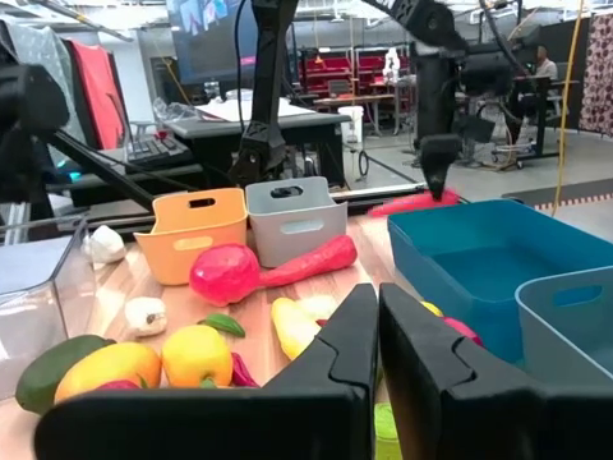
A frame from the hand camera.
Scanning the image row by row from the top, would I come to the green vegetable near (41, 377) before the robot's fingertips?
No.

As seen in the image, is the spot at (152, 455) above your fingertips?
No.

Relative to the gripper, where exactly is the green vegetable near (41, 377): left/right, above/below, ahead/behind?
That's 23.5 cm to the left, 15.6 cm down and 15.7 cm forward.

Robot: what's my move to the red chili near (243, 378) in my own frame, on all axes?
9.2 cm to the left, 18.3 cm down and 19.0 cm forward.

